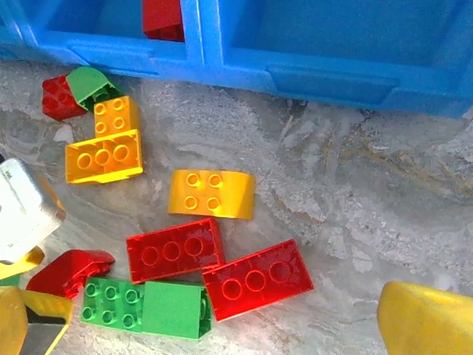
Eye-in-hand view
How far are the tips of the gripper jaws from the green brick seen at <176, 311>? around 14.7 centimeters
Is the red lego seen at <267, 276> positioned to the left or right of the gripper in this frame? right
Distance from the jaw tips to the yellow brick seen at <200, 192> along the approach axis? around 15.3 centimeters
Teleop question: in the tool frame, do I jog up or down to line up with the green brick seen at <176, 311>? down
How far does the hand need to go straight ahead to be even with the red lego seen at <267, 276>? around 10.8 centimeters
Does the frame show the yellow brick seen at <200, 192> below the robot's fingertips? no
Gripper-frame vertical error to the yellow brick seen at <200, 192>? 5.5 centimeters down
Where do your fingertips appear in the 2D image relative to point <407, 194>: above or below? below
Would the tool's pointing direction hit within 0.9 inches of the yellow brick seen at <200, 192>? no
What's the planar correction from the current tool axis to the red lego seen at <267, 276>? 4.2 centimeters right and 9.0 centimeters down
